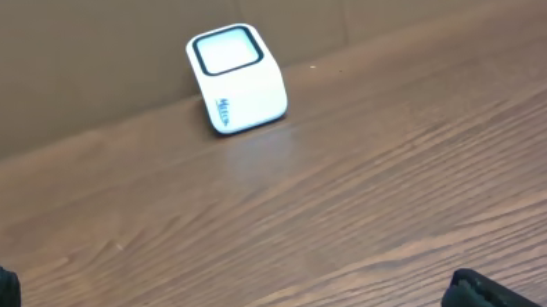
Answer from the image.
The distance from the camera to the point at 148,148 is fifty-two centimetres.
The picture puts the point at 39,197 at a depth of forty-eight centimetres.
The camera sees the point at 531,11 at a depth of sixty-three centimetres.
